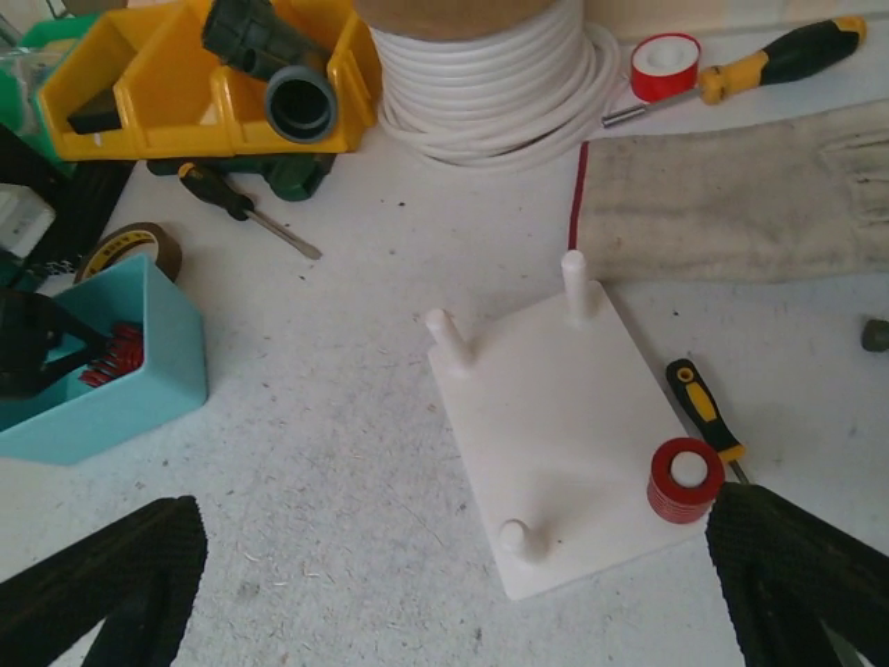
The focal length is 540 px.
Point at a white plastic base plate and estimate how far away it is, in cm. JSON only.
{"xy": [560, 413], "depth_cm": 31.7}
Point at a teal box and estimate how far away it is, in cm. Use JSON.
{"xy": [72, 423], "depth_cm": 36.1}
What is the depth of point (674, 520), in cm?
26.4
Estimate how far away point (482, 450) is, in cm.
31.9
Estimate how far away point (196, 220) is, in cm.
50.9
